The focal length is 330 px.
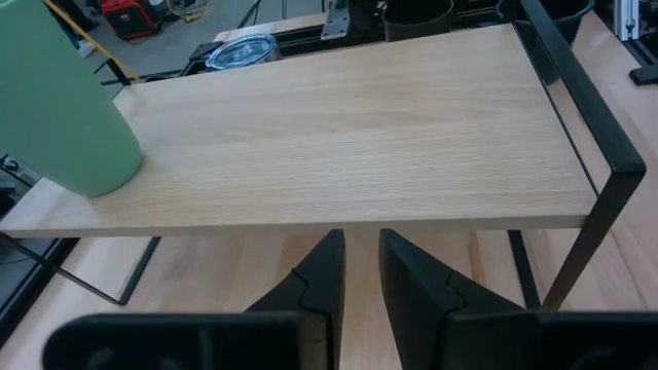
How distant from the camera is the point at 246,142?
0.825ft

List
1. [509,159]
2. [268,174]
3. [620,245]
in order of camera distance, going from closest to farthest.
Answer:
[509,159], [268,174], [620,245]

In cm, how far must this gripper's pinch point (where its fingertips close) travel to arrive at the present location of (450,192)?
8.9

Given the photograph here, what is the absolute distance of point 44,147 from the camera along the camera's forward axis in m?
0.208

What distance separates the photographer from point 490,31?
0.273 meters

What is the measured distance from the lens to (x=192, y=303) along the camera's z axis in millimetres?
340

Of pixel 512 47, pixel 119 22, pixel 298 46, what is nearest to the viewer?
pixel 512 47

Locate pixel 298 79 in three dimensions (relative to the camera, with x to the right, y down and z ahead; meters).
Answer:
(-0.029, -0.096, 0.293)

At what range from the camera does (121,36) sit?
3.693m

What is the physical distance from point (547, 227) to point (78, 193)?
310 millimetres

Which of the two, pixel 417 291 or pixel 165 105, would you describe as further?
pixel 165 105

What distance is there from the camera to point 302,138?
9.39 inches

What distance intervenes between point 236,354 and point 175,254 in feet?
1.309

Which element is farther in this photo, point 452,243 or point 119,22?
point 119,22

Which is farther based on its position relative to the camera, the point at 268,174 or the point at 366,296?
the point at 366,296

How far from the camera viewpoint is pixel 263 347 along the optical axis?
0.035 meters

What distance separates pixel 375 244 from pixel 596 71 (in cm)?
37.2

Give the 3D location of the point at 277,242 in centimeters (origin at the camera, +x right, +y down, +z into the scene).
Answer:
(-6.0, 6.0, 36.6)

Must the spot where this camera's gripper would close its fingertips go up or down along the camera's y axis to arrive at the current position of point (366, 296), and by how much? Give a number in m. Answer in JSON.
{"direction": "down", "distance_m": 0.080}

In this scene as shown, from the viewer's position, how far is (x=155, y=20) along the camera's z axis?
141.37 inches

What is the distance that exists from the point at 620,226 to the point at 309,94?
0.295 m

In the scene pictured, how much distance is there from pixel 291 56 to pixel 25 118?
51.5 cm

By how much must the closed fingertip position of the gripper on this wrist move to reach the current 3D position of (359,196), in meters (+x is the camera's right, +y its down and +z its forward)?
(0.006, -0.014, 0.082)

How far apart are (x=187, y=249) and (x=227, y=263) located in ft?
0.206

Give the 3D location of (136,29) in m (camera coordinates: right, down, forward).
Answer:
(-2.138, -1.735, 3.599)

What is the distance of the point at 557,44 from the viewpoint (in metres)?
0.184

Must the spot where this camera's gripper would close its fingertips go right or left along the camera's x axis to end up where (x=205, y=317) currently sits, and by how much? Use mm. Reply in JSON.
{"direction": "left", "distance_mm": 23}
